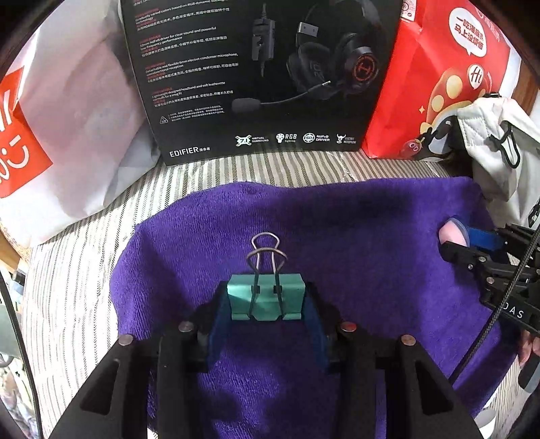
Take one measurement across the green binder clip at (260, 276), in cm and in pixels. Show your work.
Actual size ≈ 3.9 cm
Edges: (231, 276), (301, 276)
Size in the image = 301 − 231 = 70 px
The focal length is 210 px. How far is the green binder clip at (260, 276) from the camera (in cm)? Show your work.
Depth = focal length × actual size / size in the image = 210 × 3.9 / 70 = 11.7 cm
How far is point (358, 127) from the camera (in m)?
0.177
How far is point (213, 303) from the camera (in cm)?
9.2
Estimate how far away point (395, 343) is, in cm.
6.5
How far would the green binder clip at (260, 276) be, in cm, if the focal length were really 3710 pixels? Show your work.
Depth = focal length × actual size / size in the image = 3710 × 3.9 / 70 = 206.7 cm
